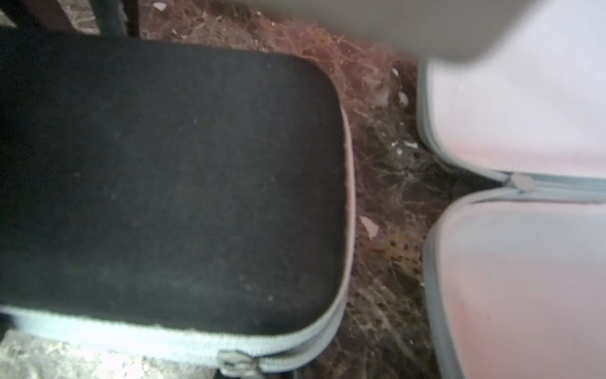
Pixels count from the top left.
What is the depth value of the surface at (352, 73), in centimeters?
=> 13.4 cm
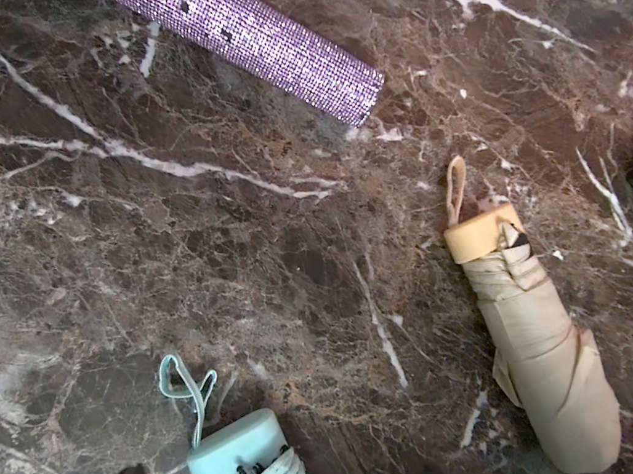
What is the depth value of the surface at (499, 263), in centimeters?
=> 28.0 cm
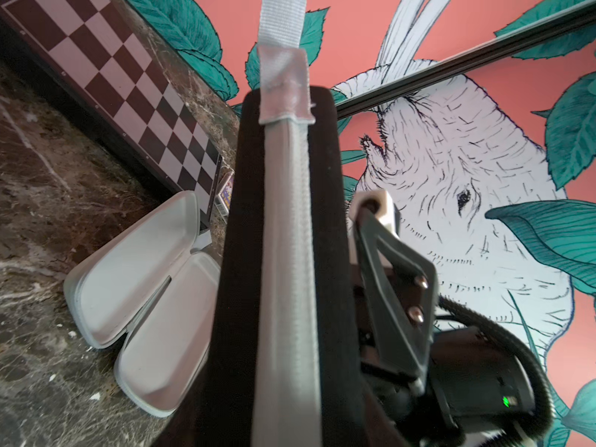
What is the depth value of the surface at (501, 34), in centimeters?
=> 63.9 cm
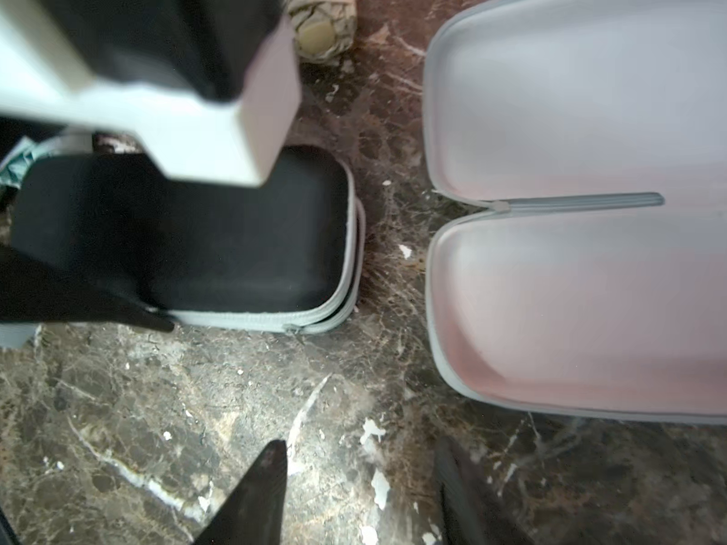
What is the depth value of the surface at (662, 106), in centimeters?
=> 13.9 cm
